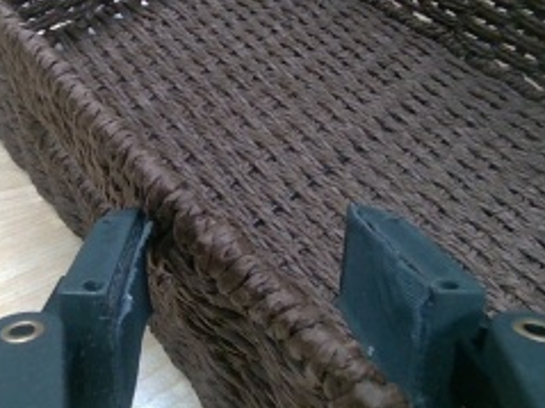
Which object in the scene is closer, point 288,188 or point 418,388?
point 418,388

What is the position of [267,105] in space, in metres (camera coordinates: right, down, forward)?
(-0.003, -0.053, 0.274)

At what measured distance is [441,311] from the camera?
78mm

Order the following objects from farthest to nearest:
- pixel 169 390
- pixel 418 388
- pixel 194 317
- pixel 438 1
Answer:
pixel 438 1, pixel 169 390, pixel 194 317, pixel 418 388

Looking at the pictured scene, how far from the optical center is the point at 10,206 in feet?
0.736

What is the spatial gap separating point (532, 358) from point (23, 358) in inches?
2.54

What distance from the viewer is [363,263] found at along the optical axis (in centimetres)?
9.8

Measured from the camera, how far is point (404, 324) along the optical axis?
0.276ft

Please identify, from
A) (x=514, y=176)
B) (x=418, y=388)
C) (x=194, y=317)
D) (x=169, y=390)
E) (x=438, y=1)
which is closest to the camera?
(x=418, y=388)

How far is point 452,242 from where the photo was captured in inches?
9.15

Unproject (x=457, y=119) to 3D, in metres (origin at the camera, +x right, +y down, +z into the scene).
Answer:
(0.095, -0.044, 0.279)

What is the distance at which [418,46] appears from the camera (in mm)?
314

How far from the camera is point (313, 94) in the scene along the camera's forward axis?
0.283 metres

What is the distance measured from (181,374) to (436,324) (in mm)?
132

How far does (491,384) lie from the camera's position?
7.1 centimetres

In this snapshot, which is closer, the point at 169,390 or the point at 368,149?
the point at 169,390

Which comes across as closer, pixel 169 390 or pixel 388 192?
pixel 169 390

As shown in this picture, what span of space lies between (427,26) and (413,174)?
118mm

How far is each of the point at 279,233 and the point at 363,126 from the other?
84 millimetres

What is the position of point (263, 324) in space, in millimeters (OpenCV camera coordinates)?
(-2, 20, 80)

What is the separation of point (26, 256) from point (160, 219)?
0.475ft

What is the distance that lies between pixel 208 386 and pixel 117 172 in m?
0.084

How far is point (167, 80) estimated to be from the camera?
277 mm
